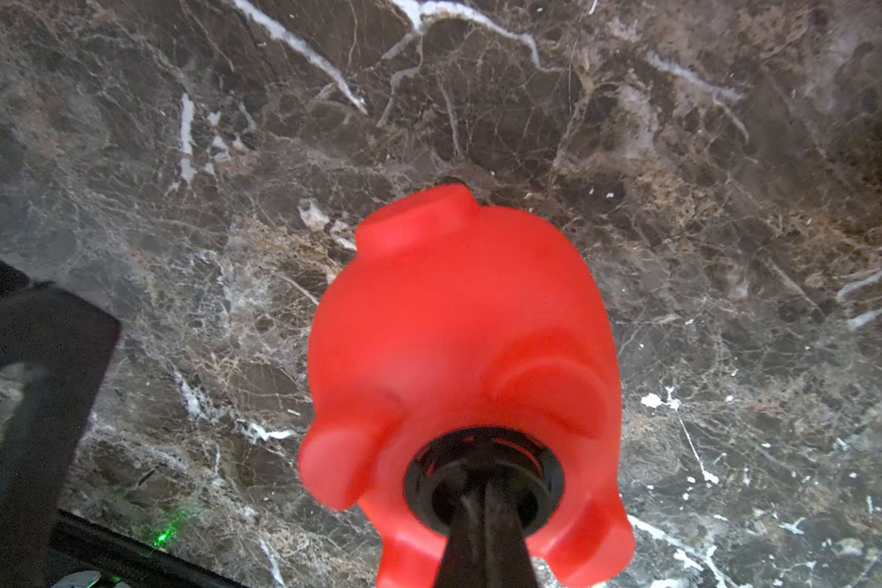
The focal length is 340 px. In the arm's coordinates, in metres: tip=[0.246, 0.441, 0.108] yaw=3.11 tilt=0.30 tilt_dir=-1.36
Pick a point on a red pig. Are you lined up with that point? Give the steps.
Red pig: at (463, 337)
Going straight down, the gripper lands at: (499, 370)
Gap right in the image ≈ -0.006 m
Gap up in the image ≈ 0.044 m
Image right, in the arm's axes = (cos(yaw), sin(yaw)) = (cos(3.11), sin(3.11)) = (-1.000, 0.032)
Image up, in the arm's axes = (-sin(yaw), cos(yaw)) = (-0.032, -1.000)
Move = gap right × image right + gap up × image up = -0.006 × (-1.000, 0.032) + 0.044 × (-0.032, -1.000) = (0.005, -0.044) m
New position = tip + move = (0.246, 0.441) + (0.005, -0.044) = (0.251, 0.397) m
Length of the move = √(0.005² + (-0.044)²) = 0.044 m
Lined up (within 0.02 m)? 0.044 ≥ 0.02, so no
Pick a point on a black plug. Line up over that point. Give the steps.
Black plug: at (551, 474)
Going straight down, the gripper lands at: (499, 370)
Gap right in the image ≈ 0.017 m
Gap up in the image ≈ 0.009 m (measured parallel to the ground, though from here the point appears below the landing spot)
Image right, in the arm's axes = (cos(yaw), sin(yaw)) = (cos(3.11), sin(3.11)) = (-1.000, 0.032)
Image up, in the arm's axes = (-sin(yaw), cos(yaw)) = (-0.032, -1.000)
Move = gap right × image right + gap up × image up = 0.017 × (-1.000, 0.032) + 0.009 × (-0.032, -1.000) = (-0.017, -0.008) m
New position = tip + move = (0.246, 0.441) + (-0.017, -0.008) = (0.229, 0.433) m
Length of the move = √((-0.017)² + (-0.008)²) = 0.019 m
Lined up already (within 0.02 m)? 0.019 < 0.02, so yes
